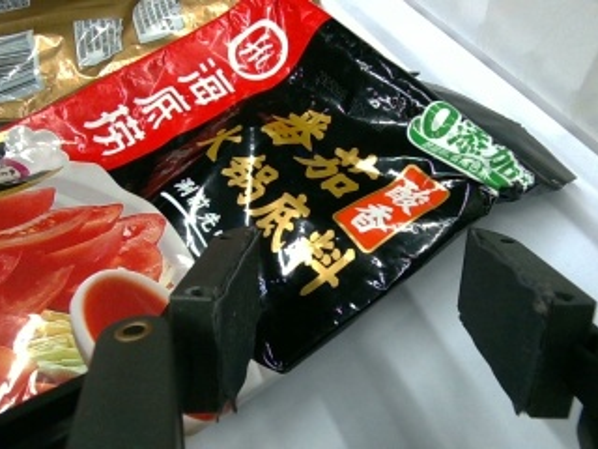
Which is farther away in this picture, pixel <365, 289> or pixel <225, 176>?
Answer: pixel <225, 176>
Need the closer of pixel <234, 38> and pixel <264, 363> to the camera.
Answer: pixel <264, 363>
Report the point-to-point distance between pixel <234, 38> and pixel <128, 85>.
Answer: 4.8 centimetres
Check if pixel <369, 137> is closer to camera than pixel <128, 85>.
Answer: yes
